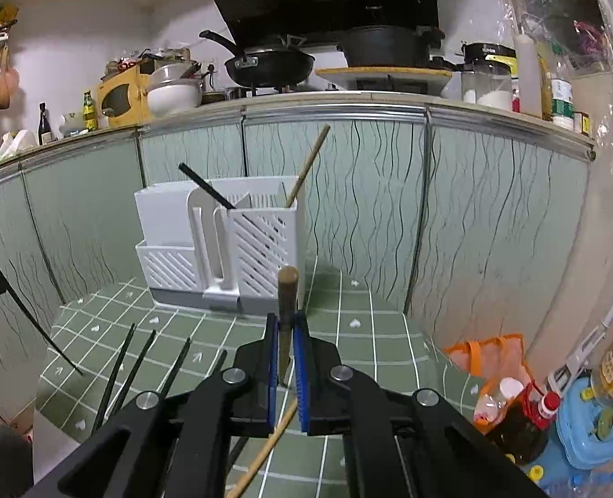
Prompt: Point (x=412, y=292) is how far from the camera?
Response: ~0.665 m.

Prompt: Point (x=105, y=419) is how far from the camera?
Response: ~0.204 m.

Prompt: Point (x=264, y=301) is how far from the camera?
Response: ~0.366 m.

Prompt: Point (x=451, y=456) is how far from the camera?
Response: ~0.046 m.

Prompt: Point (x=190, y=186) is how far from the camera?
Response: ~0.347 m.

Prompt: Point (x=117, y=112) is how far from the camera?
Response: ~0.955 m.

